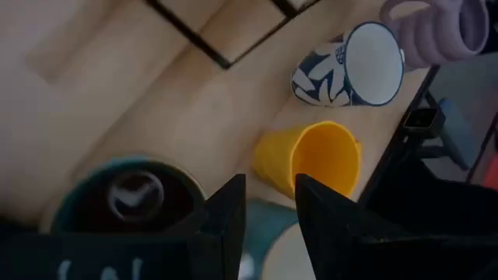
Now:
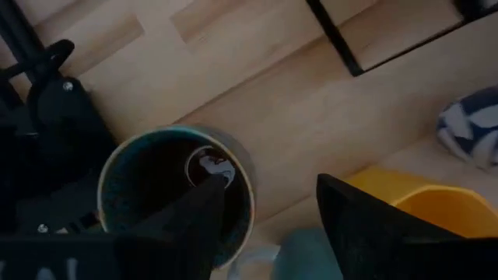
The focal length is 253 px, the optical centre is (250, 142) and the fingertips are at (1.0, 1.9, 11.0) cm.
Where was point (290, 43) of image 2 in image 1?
[163, 57]
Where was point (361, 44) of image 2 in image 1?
[222, 43]
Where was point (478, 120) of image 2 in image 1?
[314, 76]
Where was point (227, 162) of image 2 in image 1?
[148, 183]
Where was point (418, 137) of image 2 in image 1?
[286, 99]
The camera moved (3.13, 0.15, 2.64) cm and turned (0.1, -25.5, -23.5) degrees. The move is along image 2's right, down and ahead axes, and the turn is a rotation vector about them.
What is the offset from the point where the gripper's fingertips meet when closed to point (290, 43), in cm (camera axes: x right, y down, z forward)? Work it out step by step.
In image 1: (163, 57)
Lens distortion: small
Corrected for the turn = (163, 57) rotated by (-0.1, 25.5, 23.5) degrees = (316, 55)
Parallax in x = 316 - 290 = 26 px
Pixels from centre = 316 - 250 = 66 px
Depth = (focal length * move right - pixels from centre * move ahead) / parallax = (253 * 3.13 - 66 * 2.64) / 26 = (791.89 - 174.24) / 26 = 617.65 / 26 = 23.8 cm
Right of the camera = (x - centre x) * depth / focal length = (290 - 250) * 23.8 / 253 = 3.8 cm
Down from the camera = (y - centre y) * depth / focal length = (43 - 142) * 23.8 / 253 = -9.3 cm
Offset = (right, down, depth) - fingertips = (3.8, -9.3, 23.8) - (1.0, 1.9, 11.0) = (2.8, -11.2, 12.8) cm
Would the fingertips close on that exact spot? no
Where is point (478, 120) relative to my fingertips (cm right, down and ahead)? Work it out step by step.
In image 1: (314, 76)
Lens distortion: small, but there's too little parallax to triangulate reliably
Estimated depth ~ 19.5 cm
Right of the camera ~ 17.8 cm
Down from the camera ~ -1.7 cm
Offset = (right, down, depth) - fingertips = (17.8, -1.7, 19.5) - (1.0, 1.9, 11.0) = (16.8, -3.6, 8.5) cm
Would the fingertips close on that exact spot? no
